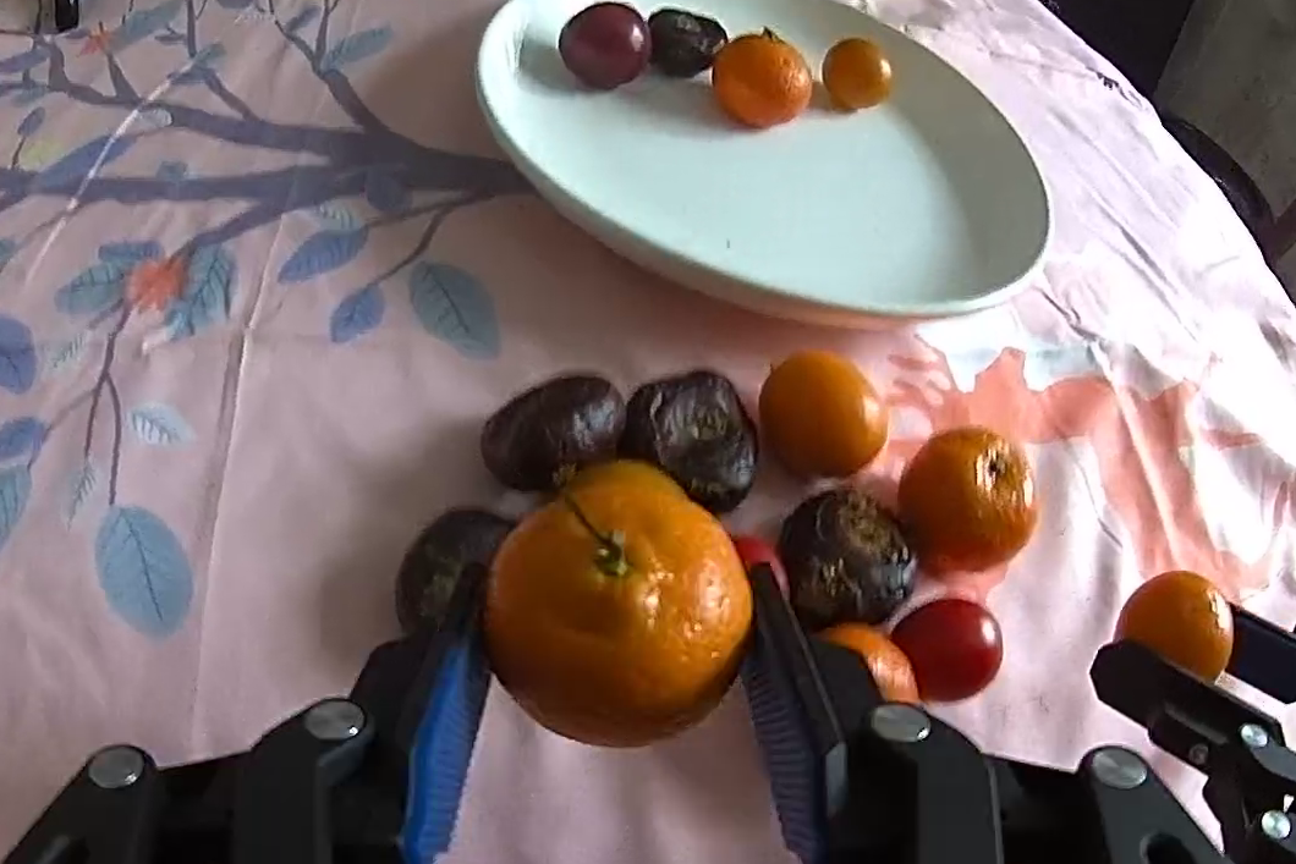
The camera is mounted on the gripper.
open gripper how much for the large orange at (616, 596)? Give it in cm. 3.8
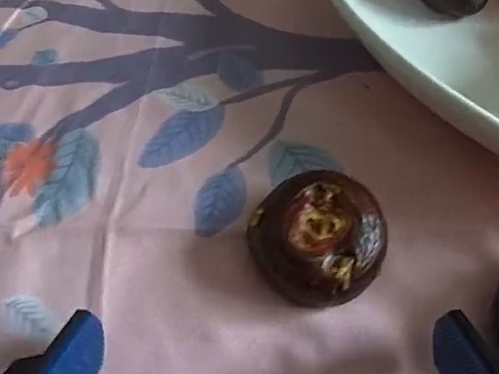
open gripper how much for the dark wrinkled passion fruit at (317, 235)? Give it in cm. 3.9
